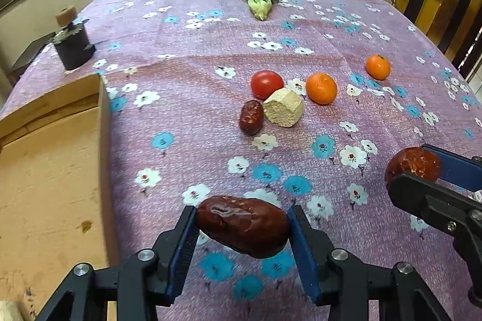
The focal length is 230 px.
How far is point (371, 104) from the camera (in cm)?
20.8
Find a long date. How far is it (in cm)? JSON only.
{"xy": [244, 232], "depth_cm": 9.2}
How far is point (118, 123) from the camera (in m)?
0.18
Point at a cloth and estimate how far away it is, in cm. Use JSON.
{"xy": [186, 65], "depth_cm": 22.4}
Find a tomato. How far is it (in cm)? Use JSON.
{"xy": [266, 84], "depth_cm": 18.7}
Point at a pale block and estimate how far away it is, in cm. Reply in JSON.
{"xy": [283, 108], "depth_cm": 17.2}
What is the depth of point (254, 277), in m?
0.12
